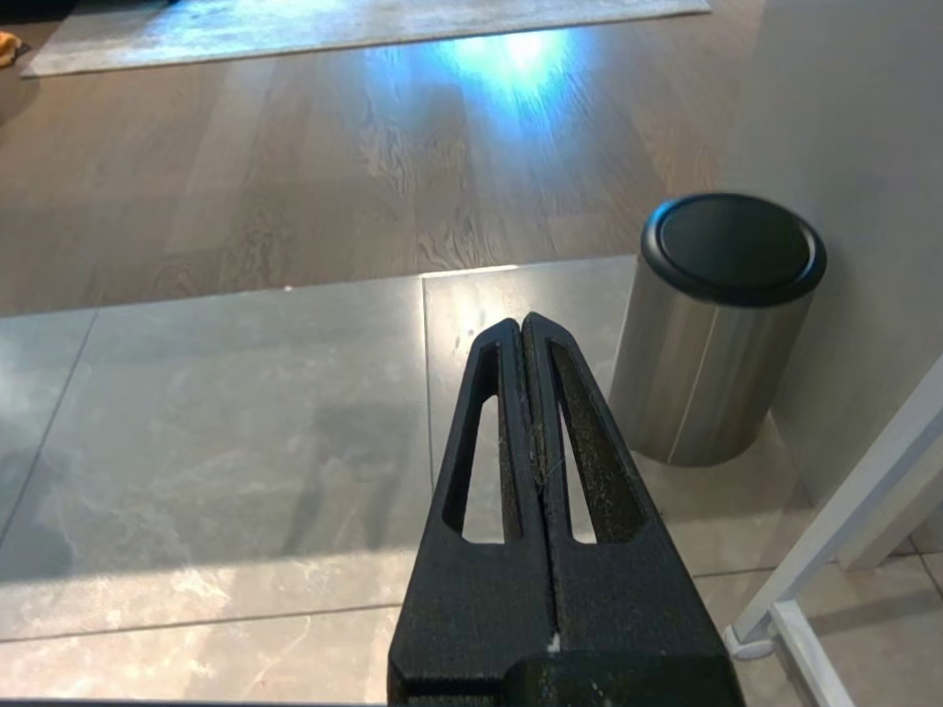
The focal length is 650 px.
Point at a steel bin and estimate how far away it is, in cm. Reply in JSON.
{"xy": [714, 332], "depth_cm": 70.3}
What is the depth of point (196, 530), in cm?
84.9
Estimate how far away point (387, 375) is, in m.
0.997
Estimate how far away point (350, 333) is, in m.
1.057
